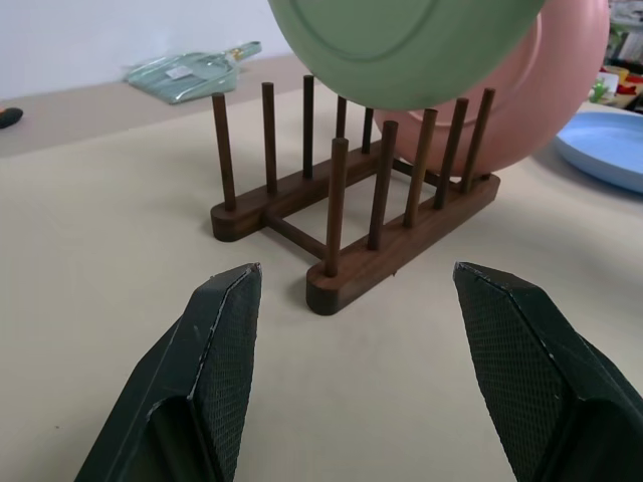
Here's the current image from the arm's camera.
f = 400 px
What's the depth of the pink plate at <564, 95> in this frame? 264 mm.
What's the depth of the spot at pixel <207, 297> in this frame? 77 mm.
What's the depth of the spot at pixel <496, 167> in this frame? 310 mm.
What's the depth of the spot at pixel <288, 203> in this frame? 296 mm.
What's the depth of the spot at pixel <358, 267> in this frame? 226 mm.
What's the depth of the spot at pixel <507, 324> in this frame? 76 mm.
